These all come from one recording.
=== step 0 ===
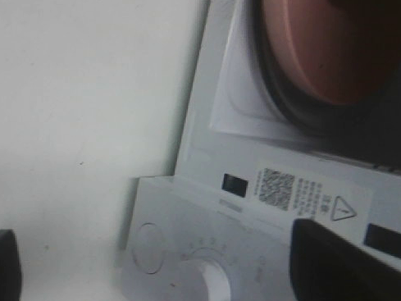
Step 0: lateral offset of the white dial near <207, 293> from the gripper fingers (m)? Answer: It comes to 0.035 metres right.
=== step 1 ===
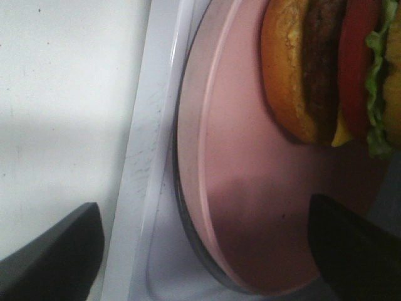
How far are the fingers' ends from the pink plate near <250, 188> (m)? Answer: It measures 0.077 metres.
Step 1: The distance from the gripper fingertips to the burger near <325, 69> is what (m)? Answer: That's about 0.089 metres.
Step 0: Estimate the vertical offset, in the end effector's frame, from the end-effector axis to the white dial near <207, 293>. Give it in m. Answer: Just 0.087 metres down.
